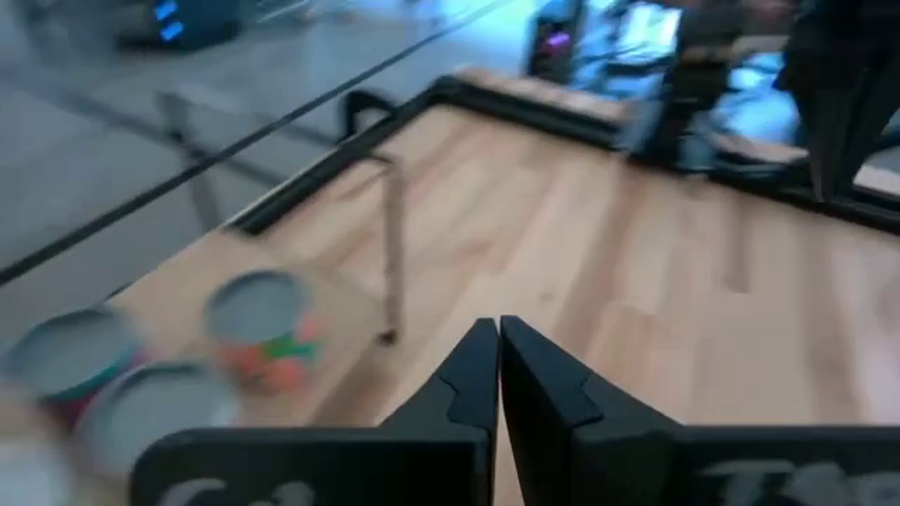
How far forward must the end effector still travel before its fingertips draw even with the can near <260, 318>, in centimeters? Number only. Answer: 15.8
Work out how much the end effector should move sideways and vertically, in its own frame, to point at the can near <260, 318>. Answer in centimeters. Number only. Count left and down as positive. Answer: (13.2, 7.8)
